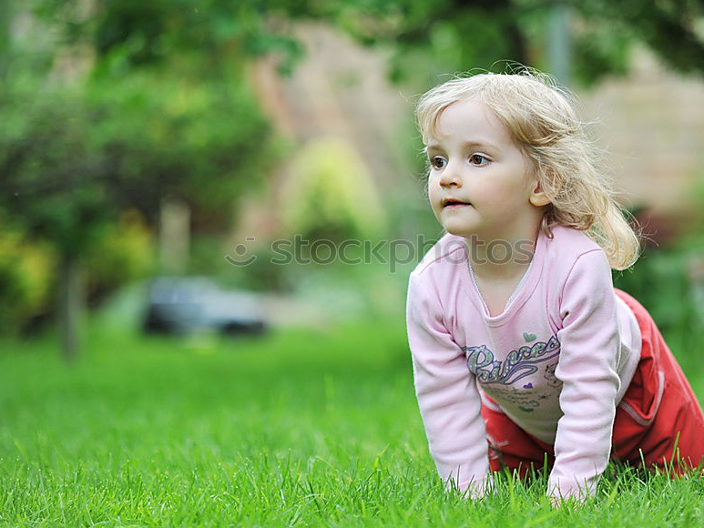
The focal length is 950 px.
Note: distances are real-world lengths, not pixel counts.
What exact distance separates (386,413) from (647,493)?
68.0 inches

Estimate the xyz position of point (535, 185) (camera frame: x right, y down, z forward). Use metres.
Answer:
(0.42, -0.18, 2.18)

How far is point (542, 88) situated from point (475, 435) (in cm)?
82

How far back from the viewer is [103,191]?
6949 mm

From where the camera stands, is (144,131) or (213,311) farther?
(213,311)

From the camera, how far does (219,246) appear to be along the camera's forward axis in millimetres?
14955

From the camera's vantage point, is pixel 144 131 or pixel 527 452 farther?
pixel 144 131

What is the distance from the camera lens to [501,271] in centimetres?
219

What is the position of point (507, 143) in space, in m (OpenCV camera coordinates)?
(0.35, -0.27, 2.12)

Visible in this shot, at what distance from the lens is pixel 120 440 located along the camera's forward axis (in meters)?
3.33

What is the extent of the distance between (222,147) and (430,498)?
17.5 feet

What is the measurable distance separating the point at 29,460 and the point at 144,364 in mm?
4538

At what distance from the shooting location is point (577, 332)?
81.3 inches

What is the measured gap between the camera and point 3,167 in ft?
17.0

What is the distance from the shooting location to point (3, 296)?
27.5ft

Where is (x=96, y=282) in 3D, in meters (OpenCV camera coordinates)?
(-2.73, 0.20, 10.26)

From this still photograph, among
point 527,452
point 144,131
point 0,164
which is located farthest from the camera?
point 144,131

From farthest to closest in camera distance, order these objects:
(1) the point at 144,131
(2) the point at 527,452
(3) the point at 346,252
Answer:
(3) the point at 346,252 > (1) the point at 144,131 > (2) the point at 527,452

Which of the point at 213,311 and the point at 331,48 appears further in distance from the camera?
the point at 331,48

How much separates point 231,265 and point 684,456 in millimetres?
12981

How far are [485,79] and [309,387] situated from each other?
313 cm

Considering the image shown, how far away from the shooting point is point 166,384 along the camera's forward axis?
223 inches

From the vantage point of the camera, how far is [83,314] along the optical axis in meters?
10.1
